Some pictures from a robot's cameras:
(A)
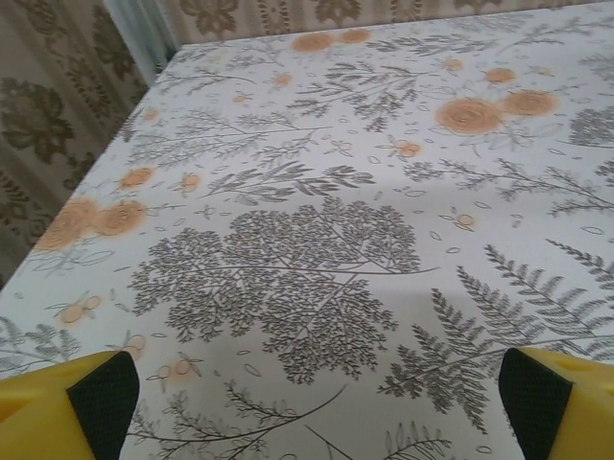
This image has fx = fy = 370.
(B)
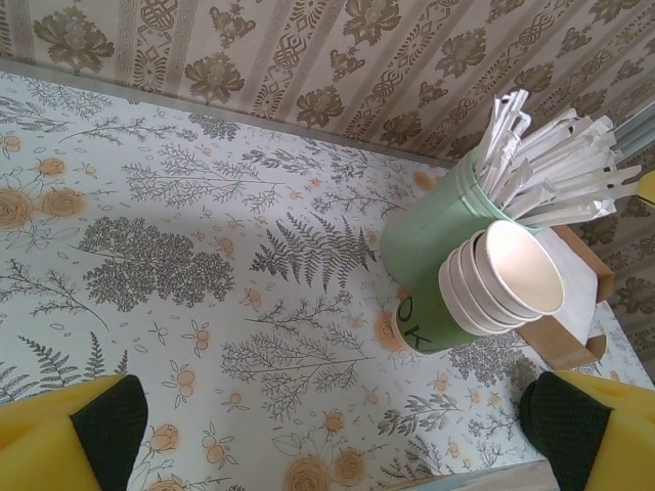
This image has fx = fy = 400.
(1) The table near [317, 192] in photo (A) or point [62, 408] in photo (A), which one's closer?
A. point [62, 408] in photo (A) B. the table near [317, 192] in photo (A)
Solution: A
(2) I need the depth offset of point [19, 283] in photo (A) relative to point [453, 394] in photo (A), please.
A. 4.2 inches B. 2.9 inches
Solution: B
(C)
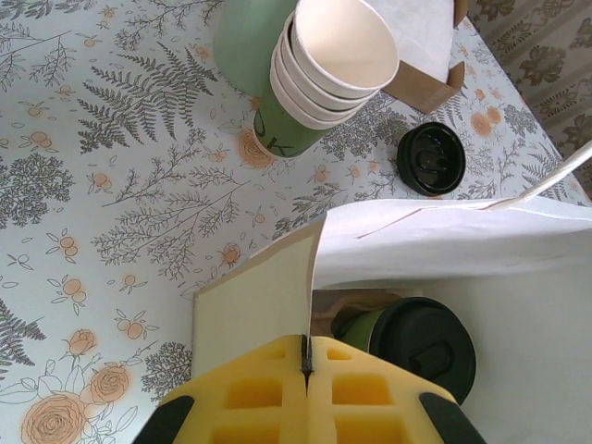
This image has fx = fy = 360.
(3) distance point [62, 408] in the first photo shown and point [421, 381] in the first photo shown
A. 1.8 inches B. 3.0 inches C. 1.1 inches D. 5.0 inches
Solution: D
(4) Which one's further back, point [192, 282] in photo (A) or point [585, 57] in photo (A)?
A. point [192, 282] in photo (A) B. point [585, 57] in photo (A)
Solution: B
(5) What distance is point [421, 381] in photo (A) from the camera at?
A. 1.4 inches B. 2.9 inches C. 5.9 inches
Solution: C
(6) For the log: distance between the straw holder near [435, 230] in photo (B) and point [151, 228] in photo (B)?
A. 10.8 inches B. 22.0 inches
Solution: A
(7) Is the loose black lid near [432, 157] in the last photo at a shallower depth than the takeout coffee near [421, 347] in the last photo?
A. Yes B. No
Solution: B
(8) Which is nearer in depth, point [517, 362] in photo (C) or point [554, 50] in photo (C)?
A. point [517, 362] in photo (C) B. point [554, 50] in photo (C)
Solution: A
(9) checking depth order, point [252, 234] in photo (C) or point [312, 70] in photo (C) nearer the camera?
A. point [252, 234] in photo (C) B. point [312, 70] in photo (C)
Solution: B
